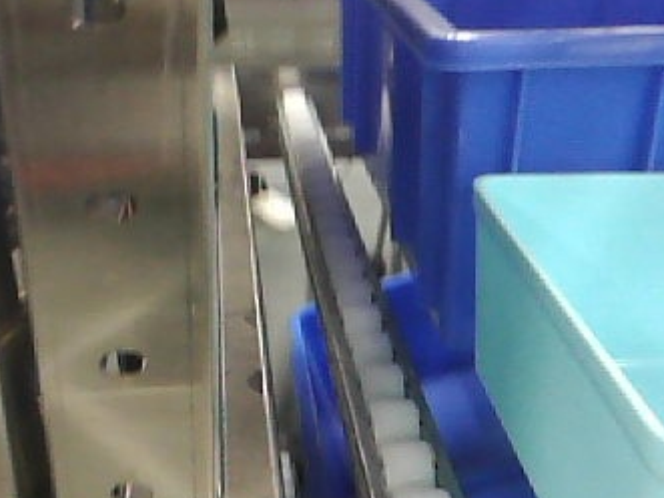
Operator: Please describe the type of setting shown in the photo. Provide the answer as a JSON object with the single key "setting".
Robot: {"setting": "industrial or warehouse-like area"}
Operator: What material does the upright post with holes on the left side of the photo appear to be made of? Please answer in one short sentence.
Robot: The upright post appears to be made of metal.
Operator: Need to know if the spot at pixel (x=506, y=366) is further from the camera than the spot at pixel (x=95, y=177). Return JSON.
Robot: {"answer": true}
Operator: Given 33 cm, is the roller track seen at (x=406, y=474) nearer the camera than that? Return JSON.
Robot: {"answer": false}
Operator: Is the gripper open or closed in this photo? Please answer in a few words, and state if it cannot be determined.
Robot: Cannot be determined; no gripper is clearly visible.
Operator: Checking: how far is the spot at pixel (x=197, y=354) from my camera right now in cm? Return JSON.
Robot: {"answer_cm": 28.4}
